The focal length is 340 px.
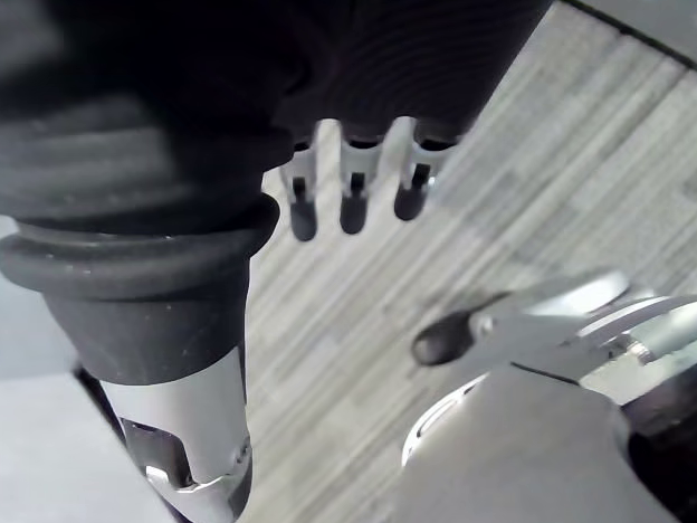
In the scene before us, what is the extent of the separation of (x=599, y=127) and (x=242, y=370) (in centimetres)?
65.0

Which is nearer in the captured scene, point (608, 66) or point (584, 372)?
point (584, 372)

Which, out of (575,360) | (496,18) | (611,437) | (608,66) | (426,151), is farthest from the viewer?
(608,66)

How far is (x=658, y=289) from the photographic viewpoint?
0.481 metres

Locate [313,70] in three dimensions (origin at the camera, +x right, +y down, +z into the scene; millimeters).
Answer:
(-6, -34, 62)

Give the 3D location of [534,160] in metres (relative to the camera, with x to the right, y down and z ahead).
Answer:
(0.295, -0.160, 0.549)

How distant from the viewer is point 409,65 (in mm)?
71

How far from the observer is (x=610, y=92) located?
531mm

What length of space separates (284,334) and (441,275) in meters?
0.314

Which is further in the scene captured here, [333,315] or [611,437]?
[333,315]

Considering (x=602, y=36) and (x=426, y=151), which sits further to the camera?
(x=602, y=36)

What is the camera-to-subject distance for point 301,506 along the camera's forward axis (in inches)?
23.39

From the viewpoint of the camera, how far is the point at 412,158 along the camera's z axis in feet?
0.467

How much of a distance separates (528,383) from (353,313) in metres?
0.470

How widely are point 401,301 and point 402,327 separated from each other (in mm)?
46

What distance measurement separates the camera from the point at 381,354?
0.583 meters

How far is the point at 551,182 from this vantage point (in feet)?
1.766

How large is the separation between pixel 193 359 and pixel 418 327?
0.537m

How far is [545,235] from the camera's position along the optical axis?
53.1 centimetres

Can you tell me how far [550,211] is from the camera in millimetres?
534

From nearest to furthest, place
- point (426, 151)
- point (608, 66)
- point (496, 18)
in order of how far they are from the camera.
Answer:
point (496, 18) → point (426, 151) → point (608, 66)

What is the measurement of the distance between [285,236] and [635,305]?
0.569 metres

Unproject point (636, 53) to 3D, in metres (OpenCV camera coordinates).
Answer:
(0.435, -0.315, 0.523)
